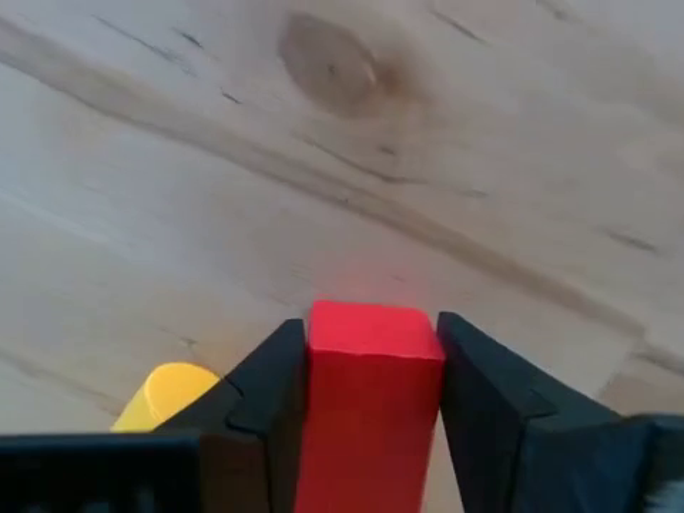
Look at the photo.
The red block at (371,385): less than 20 cm from camera?
(A) No
(B) Yes
B
From the viewpoint of this shot, is point (459,280) under 20 cm away?
(A) No
(B) Yes
B
In this picture, how far from the camera is point (509,448)?
(A) 13.6 cm
(B) 28.0 cm
(C) 6.6 cm
C
Need depth of point (490,426) from the camera.
(A) 13.7 cm
(B) 7.1 cm
B
Please tell me the depth of point (452,470) as seen from the camera.
(A) 8.6 cm
(B) 5.4 cm
(C) 13.6 cm
C
What's the spatial distance between point (452,470) and the red block at (371,385)?
(A) 3.3 cm
(B) 6.5 cm
(C) 4.7 cm
B
